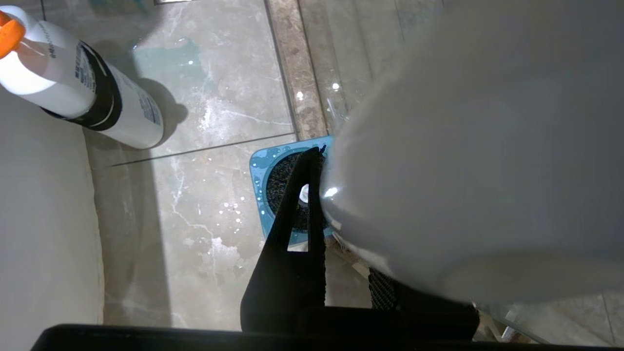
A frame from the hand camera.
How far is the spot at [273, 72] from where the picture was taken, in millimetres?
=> Its depth is about 507mm.
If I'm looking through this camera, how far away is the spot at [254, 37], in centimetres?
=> Around 50.7cm.
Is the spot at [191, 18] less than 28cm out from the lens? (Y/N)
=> N
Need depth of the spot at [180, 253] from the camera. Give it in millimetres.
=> It's 465mm away.
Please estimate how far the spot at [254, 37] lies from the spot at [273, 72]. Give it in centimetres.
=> Approximately 6.5cm.
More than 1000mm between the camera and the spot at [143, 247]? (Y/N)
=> N
